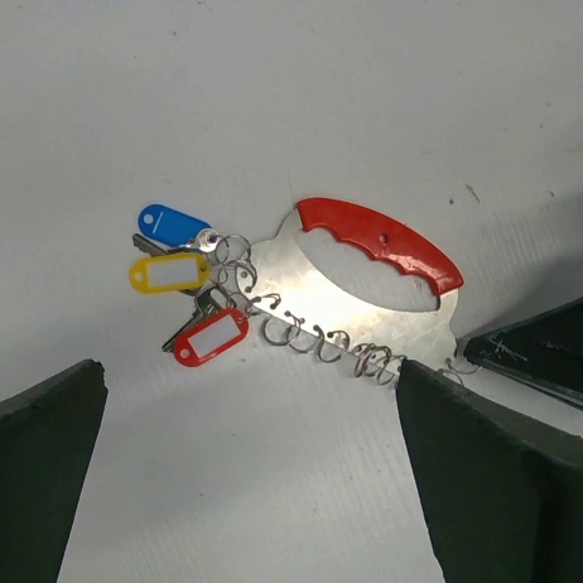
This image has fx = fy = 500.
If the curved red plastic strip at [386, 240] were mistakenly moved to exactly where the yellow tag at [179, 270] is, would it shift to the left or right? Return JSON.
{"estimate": "left"}
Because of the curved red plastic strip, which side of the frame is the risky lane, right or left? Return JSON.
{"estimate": "right"}
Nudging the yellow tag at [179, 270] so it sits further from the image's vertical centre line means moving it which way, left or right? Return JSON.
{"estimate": "left"}
